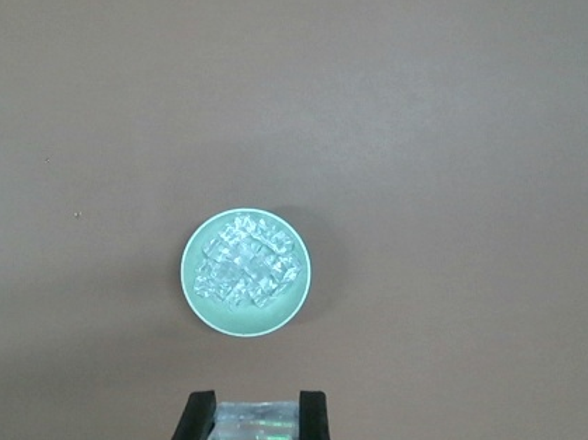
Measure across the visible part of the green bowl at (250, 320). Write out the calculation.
Real span ≈ 13.5 cm
Edges: (181, 273), (310, 273)
Span in pixels = 310 - 181 = 129 px
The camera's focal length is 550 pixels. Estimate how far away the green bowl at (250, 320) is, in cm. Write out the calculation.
Depth = focal length * real span / span in pixels = 550 * 13.5 / 129 = 57.6 cm
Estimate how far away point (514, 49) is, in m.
0.599
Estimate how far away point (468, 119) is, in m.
0.604
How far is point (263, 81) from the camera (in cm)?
59.9
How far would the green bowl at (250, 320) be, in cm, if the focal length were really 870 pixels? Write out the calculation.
Depth = focal length * real span / span in pixels = 870 * 13.5 / 129 = 91.0 cm
